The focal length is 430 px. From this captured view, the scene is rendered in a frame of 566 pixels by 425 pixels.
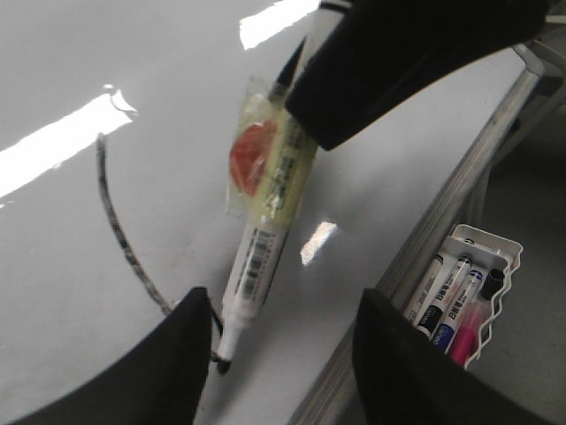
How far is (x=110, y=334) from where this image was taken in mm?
184

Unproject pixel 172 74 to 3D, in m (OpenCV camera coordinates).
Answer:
(-0.065, -0.070, 0.254)

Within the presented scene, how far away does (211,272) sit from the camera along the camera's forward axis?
0.215 m

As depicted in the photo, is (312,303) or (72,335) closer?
(72,335)

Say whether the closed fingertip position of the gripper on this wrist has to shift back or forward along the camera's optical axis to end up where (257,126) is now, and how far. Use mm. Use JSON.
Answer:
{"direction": "forward", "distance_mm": 34}

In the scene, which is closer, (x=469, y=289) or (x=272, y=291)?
(x=272, y=291)

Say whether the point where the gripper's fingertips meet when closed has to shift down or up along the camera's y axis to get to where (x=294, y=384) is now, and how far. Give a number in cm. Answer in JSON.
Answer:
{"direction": "down", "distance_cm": 5.8}

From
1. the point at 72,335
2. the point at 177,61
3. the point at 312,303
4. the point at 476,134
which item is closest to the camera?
the point at 72,335

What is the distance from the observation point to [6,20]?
0.721ft

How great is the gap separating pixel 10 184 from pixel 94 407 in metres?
0.160

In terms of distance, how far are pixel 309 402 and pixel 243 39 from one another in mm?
223

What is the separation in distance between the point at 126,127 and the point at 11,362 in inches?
4.62

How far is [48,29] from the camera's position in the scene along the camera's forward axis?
0.751 feet

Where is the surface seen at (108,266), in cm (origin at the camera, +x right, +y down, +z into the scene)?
(-7.8, 3.1, 19.5)

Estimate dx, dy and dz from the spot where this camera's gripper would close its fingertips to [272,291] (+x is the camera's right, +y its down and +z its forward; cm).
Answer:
(-0.5, 1.7, 11.0)

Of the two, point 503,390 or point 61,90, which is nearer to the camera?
point 61,90

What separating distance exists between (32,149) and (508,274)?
19.42 inches

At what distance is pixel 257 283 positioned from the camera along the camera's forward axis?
0.461ft

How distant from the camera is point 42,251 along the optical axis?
18.5 cm

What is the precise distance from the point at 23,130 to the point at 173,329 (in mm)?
160

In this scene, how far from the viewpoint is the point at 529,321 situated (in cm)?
127.8

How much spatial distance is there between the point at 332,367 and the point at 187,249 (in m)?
0.094

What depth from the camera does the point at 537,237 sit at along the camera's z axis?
1.433 m

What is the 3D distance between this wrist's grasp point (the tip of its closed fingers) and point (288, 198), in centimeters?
4.0

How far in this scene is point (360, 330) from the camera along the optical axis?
107 millimetres

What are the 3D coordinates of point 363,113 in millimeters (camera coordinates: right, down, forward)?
(25, -25, 136)

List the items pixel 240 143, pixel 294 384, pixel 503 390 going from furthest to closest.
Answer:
pixel 503 390
pixel 294 384
pixel 240 143
